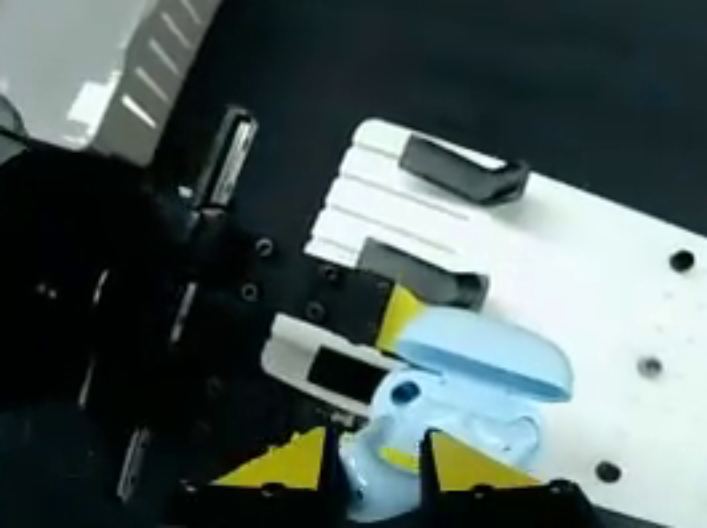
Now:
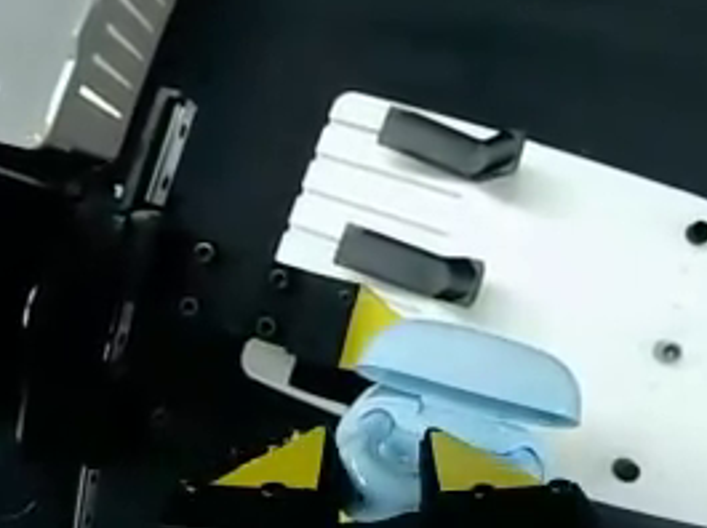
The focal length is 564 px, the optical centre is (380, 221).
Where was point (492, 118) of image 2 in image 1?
[501, 150]
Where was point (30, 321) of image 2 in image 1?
[100, 300]
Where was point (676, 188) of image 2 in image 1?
[663, 220]
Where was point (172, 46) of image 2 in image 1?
[205, 64]
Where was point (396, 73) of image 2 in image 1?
[414, 103]
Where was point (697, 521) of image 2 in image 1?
[673, 524]
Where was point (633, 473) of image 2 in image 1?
[614, 475]
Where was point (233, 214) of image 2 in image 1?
[258, 224]
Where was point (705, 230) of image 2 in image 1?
[688, 259]
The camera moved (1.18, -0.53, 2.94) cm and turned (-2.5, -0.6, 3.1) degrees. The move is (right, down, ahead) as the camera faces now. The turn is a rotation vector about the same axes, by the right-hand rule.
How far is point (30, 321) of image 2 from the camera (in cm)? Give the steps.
Match in image 1: (100, 300)
Lens distortion: too large to triangulate
Estimated depth ≈ 12.9 cm
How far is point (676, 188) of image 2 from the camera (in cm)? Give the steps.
Match in image 1: (663, 220)
Lens distortion: too large to triangulate
Estimated depth ≈ 26.5 cm
